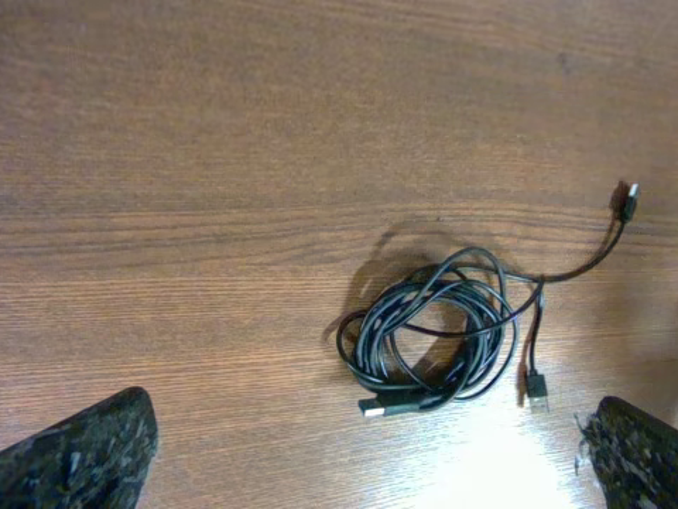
Say whether pixel (287, 68) sits closer to the lens than pixel (623, 465) does. True or false?
false
At what distance from the camera does pixel (307, 463) appear in inches? Tell me briefly.
The picture puts pixel (307, 463) at a depth of 11.5 inches.
Checking: how far is pixel (287, 68) from pixel (623, 465) in inches? Tell me briefly.
The distance separating pixel (287, 68) and pixel (623, 465) is roughly 11.5 inches.
Given pixel (584, 26) and pixel (161, 51), return the one farther from the camera. Answer in a sentence.
Seen from the camera, of pixel (584, 26) and pixel (161, 51) the further one is pixel (584, 26).
Work out how far pixel (271, 137) is from the camera's viewpoint. Use inches. Answer in a sentence.
Seen from the camera, pixel (271, 137) lies at a depth of 11.9 inches.
